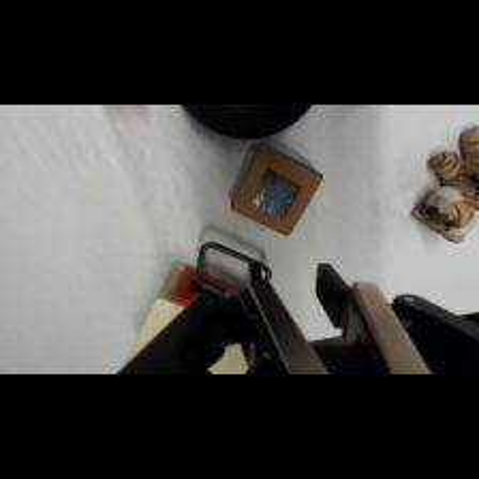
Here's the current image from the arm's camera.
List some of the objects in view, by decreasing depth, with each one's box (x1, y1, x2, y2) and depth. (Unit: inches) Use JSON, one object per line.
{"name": "tiger plush toy", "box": [413, 128, 479, 244], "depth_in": 12.9}
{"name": "black bowl", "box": [184, 105, 312, 139], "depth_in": 12.6}
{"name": "brown wooden box", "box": [231, 145, 323, 235], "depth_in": 12.4}

